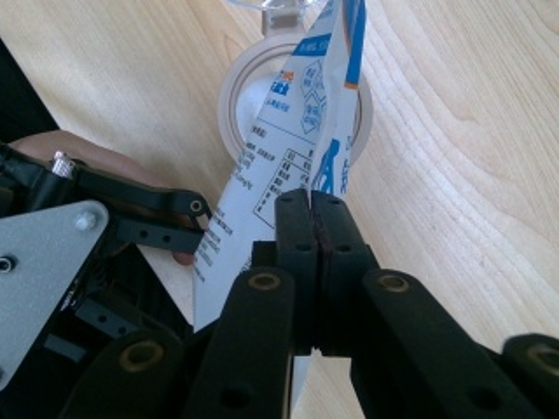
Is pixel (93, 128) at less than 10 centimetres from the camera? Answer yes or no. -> No.
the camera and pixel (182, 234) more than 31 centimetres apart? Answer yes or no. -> No.
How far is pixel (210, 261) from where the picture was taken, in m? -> About 0.170 metres.
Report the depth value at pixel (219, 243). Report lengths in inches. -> Around 6.6 inches.
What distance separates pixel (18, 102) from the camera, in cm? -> 30.2 centimetres, roughly.
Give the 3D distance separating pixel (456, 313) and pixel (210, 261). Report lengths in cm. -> Roughly 21.8 centimetres in a straight line.
